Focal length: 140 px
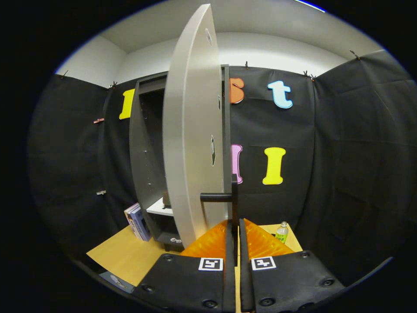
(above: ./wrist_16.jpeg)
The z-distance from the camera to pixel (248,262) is 59 millimetres.
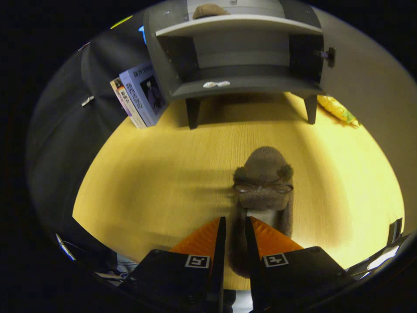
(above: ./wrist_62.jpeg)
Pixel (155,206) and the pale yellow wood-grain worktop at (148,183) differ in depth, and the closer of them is pixel (155,206).
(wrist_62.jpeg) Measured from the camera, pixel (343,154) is 210 millimetres away.
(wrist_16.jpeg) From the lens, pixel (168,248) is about 556 millimetres away.
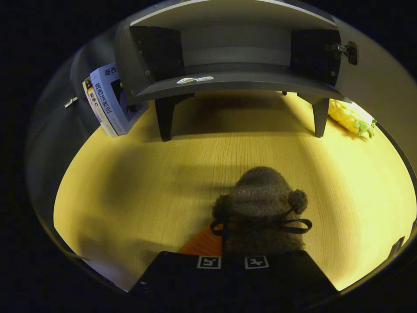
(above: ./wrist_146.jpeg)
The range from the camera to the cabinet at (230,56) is 316 millimetres.
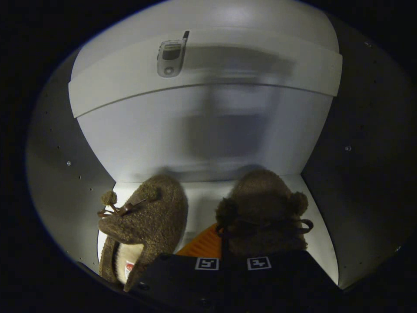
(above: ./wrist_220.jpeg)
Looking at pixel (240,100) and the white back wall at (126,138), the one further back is the white back wall at (126,138).
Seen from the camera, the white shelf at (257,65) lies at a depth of 94 millimetres.
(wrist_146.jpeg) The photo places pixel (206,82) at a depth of 150 millimetres.
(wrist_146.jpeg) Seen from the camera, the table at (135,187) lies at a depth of 195 millimetres.
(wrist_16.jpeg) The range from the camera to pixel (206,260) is 60 millimetres.
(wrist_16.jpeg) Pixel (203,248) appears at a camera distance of 81 millimetres.
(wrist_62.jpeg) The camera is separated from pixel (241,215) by 196 millimetres.
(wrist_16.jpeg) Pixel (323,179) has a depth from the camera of 653 millimetres.
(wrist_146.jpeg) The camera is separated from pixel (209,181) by 183 millimetres.
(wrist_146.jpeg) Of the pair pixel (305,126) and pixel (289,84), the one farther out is pixel (305,126).
